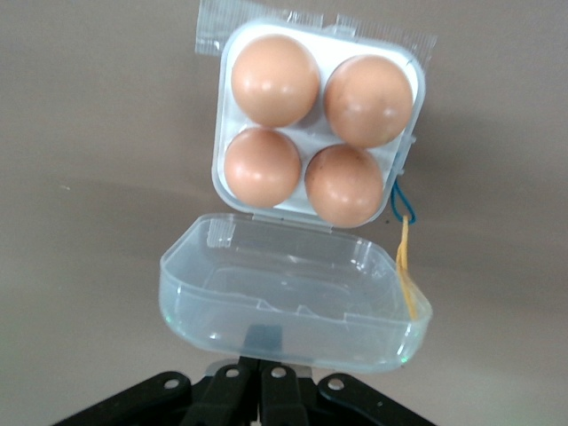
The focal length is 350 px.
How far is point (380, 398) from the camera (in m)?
0.103
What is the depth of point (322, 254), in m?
0.223
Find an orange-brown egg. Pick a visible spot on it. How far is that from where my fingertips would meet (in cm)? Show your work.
Where the fingertips would meet: pixel (265, 346), depth: about 16.4 cm
Orange-brown egg: pixel (274, 78), depth: about 15.6 cm
Ahead = object depth - fingertip depth = 15.6 - 16.4 = -0.8 cm
Right of the fingertips: about 0.5 cm
Down from the fingertips: about -12.5 cm
Total distance = sqrt(ahead^2 + right^2 + down^2) = sqrt((-0.8)^2 + 0.5^2 + (-12.5)^2) = 12.5 cm
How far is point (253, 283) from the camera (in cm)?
20.0
